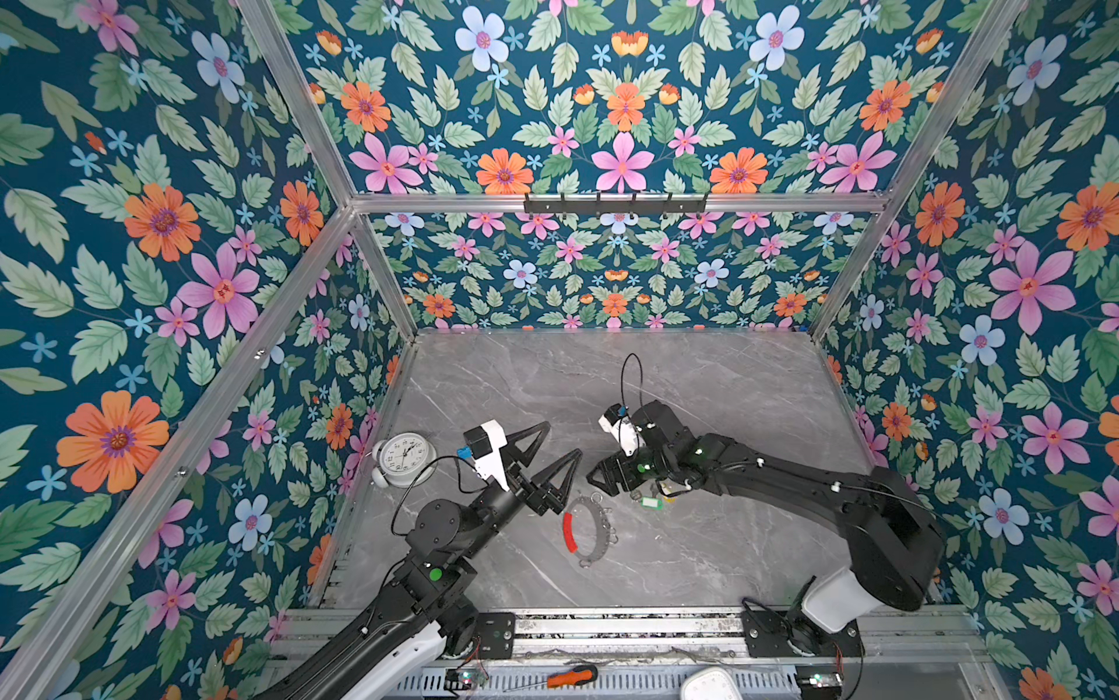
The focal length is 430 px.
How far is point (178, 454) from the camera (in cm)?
55.0
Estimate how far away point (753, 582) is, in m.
0.817
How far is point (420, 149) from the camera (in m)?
0.872
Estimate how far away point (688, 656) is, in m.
0.736
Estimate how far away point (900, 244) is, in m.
0.945
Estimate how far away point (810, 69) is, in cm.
76.6
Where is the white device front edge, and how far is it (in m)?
(710, 682), 0.687 m
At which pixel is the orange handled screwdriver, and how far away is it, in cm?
(580, 674), 70.3 cm
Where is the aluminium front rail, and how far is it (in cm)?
(688, 633), 76.8 cm
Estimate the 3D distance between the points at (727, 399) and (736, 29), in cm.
75.0
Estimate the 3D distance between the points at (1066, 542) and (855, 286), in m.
0.671
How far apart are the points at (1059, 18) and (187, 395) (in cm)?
136.4
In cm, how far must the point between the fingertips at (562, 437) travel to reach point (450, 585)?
24.1
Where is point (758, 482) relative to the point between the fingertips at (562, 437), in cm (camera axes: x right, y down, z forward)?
26.1, 4.6, -8.0
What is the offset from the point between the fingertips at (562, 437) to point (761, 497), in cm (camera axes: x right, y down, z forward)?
27.0, 7.0, -6.7
